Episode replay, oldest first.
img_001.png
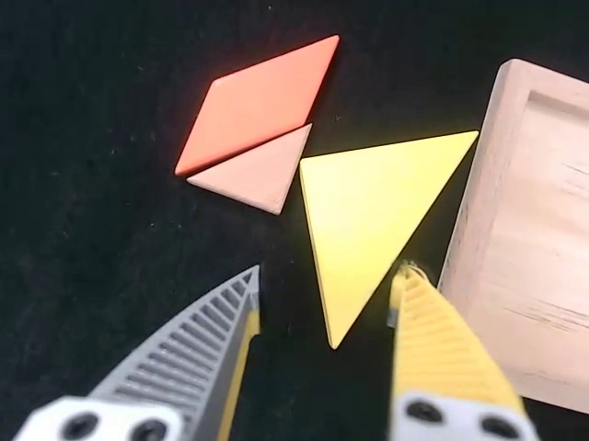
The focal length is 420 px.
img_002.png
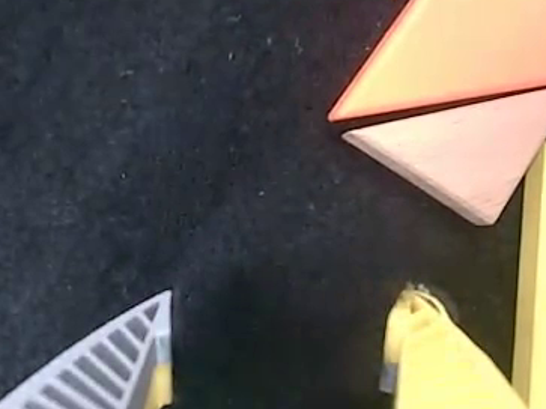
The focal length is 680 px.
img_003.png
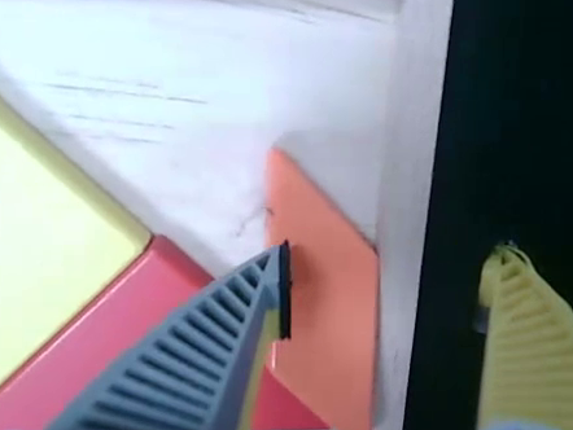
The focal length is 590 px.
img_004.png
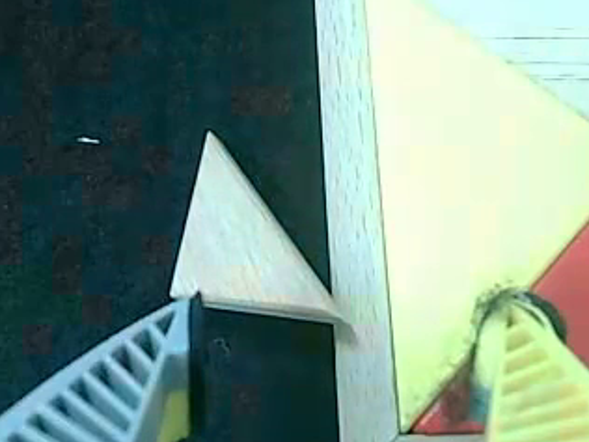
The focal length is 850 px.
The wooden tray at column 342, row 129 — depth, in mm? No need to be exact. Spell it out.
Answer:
one hundred sixty-eight millimetres
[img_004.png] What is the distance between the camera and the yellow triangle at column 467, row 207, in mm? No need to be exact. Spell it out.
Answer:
one hundred sixty-two millimetres
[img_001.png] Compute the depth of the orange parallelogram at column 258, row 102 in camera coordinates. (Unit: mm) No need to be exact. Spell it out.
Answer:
one hundred forty-four millimetres
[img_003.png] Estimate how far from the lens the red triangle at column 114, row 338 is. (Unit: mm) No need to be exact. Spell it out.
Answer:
one hundred thirty-four millimetres
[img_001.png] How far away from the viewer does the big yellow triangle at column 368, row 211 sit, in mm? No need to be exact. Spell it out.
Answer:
one hundred forty-eight millimetres
